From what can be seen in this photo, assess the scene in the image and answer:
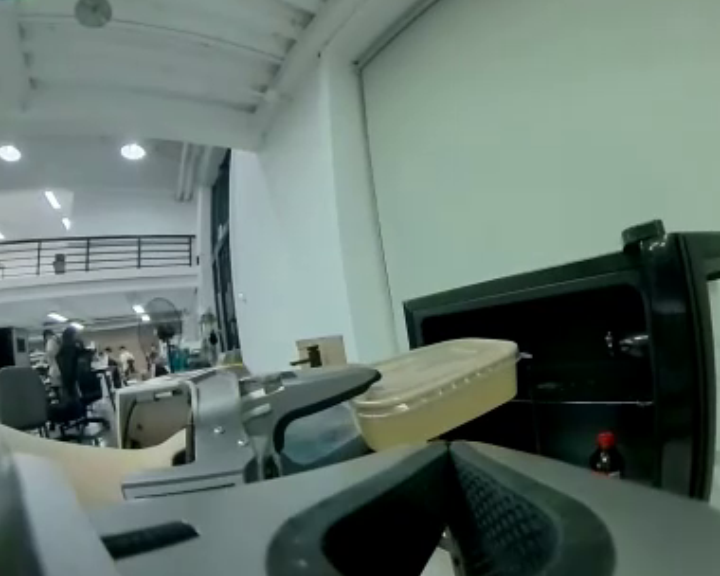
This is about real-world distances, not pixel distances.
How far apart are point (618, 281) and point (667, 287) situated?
6.5cm

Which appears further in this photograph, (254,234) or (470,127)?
(254,234)

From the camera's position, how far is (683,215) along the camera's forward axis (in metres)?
0.415

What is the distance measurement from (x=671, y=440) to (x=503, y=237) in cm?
83.5

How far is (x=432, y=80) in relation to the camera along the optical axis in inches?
44.28

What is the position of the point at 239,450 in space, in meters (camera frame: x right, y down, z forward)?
(-0.065, 0.079, 0.135)

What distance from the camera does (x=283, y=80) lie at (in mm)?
1877

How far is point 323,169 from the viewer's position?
1480 millimetres

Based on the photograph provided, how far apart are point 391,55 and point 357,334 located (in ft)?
4.920

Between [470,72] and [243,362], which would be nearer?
[470,72]

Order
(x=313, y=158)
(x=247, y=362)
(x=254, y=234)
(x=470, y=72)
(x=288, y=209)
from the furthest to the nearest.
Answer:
(x=247, y=362) > (x=254, y=234) > (x=288, y=209) > (x=313, y=158) > (x=470, y=72)

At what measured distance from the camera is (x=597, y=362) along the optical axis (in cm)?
26.2

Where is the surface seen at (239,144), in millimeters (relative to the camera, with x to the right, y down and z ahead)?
(-1090, -1228, 2430)

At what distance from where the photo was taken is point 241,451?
0.134m

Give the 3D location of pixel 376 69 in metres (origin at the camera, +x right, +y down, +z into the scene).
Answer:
(0.024, -1.269, 1.480)

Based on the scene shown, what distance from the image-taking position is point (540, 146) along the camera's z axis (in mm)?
742

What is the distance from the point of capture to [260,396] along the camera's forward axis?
184mm

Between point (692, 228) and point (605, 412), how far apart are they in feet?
1.786

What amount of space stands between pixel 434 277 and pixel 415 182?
1.424ft

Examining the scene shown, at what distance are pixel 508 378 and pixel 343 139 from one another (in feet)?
4.976

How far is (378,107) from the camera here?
1448mm

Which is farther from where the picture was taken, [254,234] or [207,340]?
[207,340]

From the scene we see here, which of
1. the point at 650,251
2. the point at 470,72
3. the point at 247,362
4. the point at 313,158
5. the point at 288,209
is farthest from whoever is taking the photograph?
the point at 247,362
